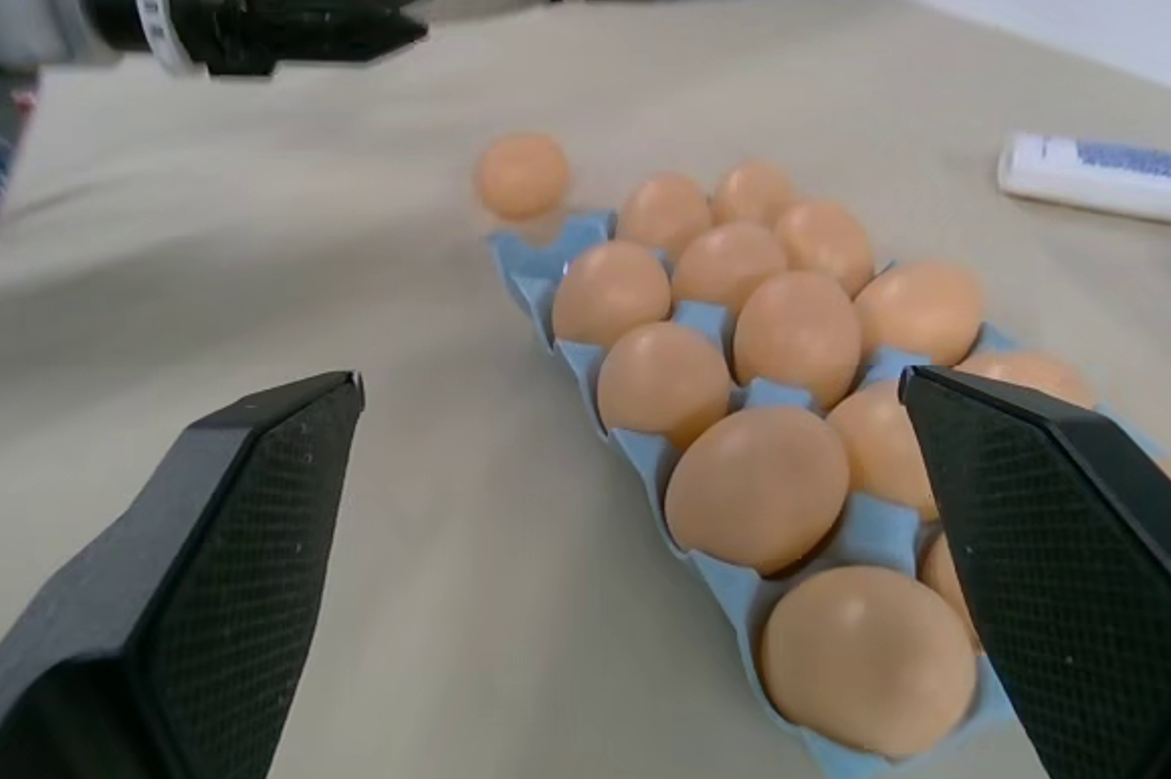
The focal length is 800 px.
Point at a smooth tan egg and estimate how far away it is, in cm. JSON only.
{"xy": [865, 654], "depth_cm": 17.9}
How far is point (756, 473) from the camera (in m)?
0.215
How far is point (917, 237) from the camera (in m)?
0.422
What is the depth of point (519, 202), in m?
0.399
